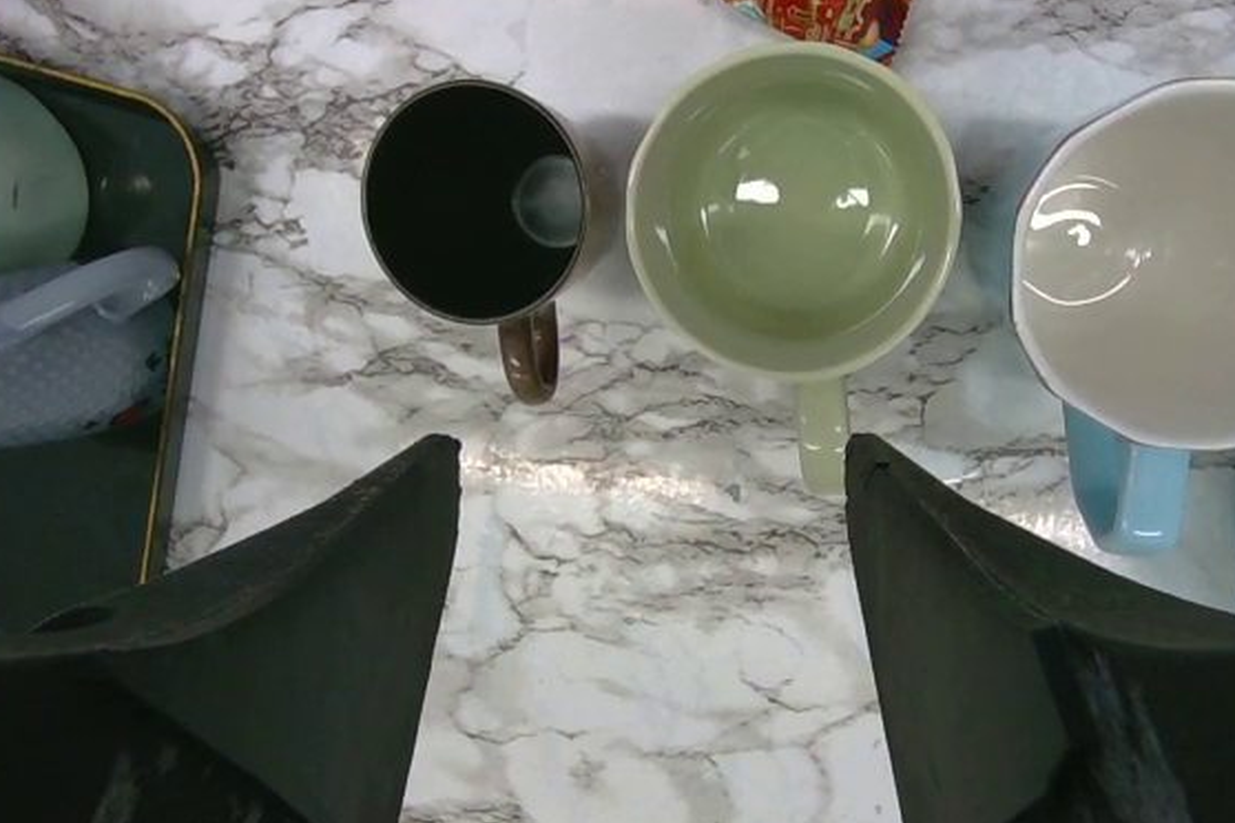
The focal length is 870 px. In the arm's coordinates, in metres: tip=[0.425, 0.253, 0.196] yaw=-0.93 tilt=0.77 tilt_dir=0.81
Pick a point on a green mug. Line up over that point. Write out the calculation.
Green mug: pixel (795, 191)
Where the gripper would land: (717, 376)
Error right in the image: about 0.018 m
Error up in the image: about 0.053 m
Image right, in the arm's axes = (cos(yaw), sin(yaw)) = (cos(-0.93), sin(-0.93)) = (0.598, -0.802)
Image up, in the arm's axes = (-sin(yaw), cos(yaw)) = (0.802, 0.598)
Move = error right * image right + error up * image up = 0.018 * (0.598, -0.802) + 0.053 * (0.802, 0.598) = (0.053, 0.017) m
Target = tip + move = (0.425, 0.253) + (0.053, 0.017) = (0.478, 0.270) m
Length of the move = sqrt(0.053^2 + 0.017^2) = 0.056 m
Already lined up (within 0.02 m)? 0.056 >= 0.02, so no
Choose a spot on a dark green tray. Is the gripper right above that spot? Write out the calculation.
Dark green tray: pixel (71, 514)
Where the gripper would land: (717, 376)
Error right in the image: about -0.300 m
Error up in the image: about -0.079 m
Image right, in the arm's axes = (cos(yaw), sin(yaw)) = (cos(-0.93), sin(-0.93)) = (0.598, -0.802)
Image up, in the arm's axes = (-sin(yaw), cos(yaw)) = (0.802, 0.598)
Move = error right * image right + error up * image up = -0.300 * (0.598, -0.802) + (-0.079) * (0.802, 0.598) = (-0.243, 0.193) m
Target = tip + move = (0.425, 0.253) + (-0.243, 0.193) = (0.182, 0.446) m
Length of the move = sqrt((-0.243)^2 + 0.193^2) = 0.310 m
Lined up (within 0.02 m)? 0.310 >= 0.02, so no
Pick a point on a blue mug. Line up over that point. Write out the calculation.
Blue mug: pixel (1182, 268)
Where the gripper would land: (717, 376)
Error right in the image: about 0.136 m
Error up in the image: about 0.026 m
Image right, in the arm's axes = (cos(yaw), sin(yaw)) = (cos(-0.93), sin(-0.93)) = (0.598, -0.802)
Image up, in the arm's axes = (-sin(yaw), cos(yaw)) = (0.802, 0.598)
Move = error right * image right + error up * image up = 0.136 * (0.598, -0.802) + 0.026 * (0.802, 0.598) = (0.102, -0.094) m
Target = tip + move = (0.425, 0.253) + (0.102, -0.094) = (0.527, 0.159) m
Length of the move = sqrt(0.102^2 + (-0.094)^2) = 0.139 m
Already lined up (within 0.02 m)? 0.139 >= 0.02, so no
